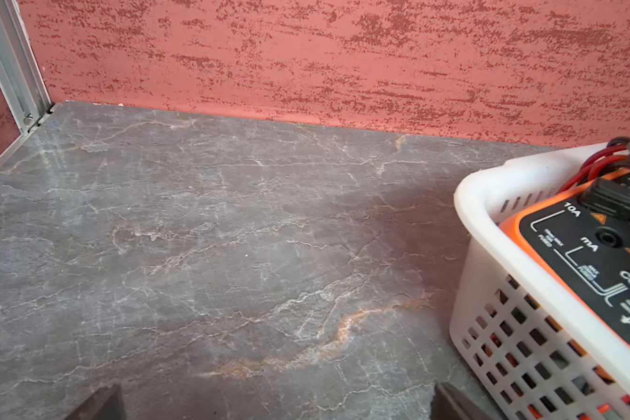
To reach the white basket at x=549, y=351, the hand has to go right.
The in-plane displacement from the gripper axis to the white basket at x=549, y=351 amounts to 12.0 centimetres right and 2.2 centimetres down.
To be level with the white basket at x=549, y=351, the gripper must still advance 3.7 centimetres.
